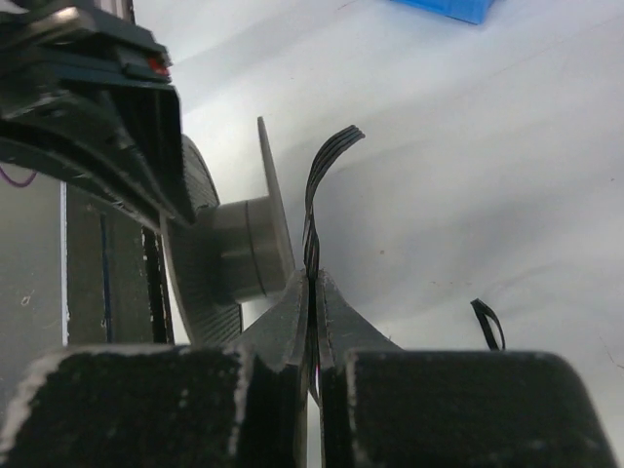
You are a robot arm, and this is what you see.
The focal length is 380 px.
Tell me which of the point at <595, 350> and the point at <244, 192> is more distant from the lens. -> I think the point at <244, 192>.
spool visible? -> yes
